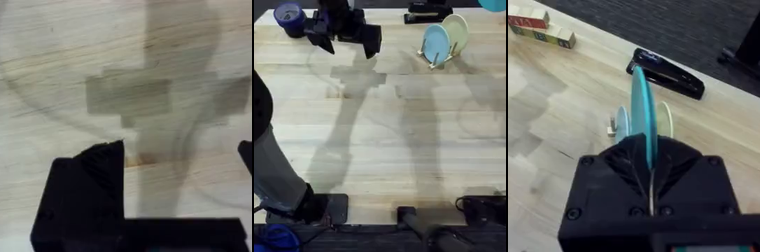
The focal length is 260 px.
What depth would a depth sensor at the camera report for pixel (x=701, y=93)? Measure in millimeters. 560 millimetres
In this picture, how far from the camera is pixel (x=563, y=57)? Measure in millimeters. 613 millimetres
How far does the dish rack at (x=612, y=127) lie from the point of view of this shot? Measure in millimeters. 503 millimetres
